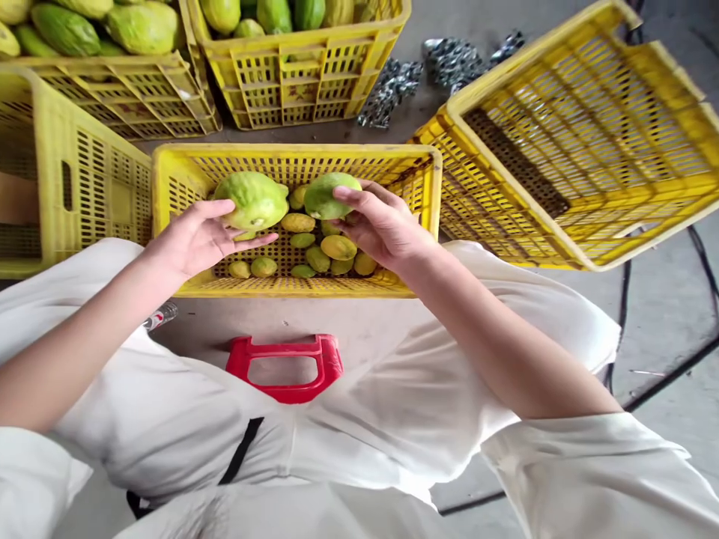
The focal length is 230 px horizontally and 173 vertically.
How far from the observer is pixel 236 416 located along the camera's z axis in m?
0.29

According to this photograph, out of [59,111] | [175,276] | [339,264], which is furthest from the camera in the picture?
[339,264]

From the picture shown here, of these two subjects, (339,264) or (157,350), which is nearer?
(157,350)

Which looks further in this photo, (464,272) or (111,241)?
(111,241)

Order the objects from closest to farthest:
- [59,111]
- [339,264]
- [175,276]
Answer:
[175,276], [59,111], [339,264]

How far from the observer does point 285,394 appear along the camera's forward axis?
1.455ft

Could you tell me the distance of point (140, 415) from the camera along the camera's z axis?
0.620 ft

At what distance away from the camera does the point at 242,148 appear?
1.162ft

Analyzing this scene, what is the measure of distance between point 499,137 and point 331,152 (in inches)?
22.81

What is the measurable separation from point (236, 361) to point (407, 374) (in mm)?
414

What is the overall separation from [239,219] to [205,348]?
702 millimetres

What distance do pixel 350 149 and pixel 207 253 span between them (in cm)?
33.9

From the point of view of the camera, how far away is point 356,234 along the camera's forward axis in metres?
0.27

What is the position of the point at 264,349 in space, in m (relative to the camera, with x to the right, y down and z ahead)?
(-0.246, 0.280, 0.572)

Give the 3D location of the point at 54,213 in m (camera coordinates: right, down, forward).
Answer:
(-0.477, -0.122, 0.248)

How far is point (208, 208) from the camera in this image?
0.530ft

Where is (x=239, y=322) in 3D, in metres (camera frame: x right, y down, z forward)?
(-0.348, 0.212, 0.624)

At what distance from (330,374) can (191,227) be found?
0.50 metres

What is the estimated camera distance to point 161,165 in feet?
1.04

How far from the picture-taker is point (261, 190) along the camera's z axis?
0.601 feet

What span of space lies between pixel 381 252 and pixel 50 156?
0.54 metres

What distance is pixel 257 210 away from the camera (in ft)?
0.61

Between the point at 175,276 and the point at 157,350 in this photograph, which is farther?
the point at 157,350
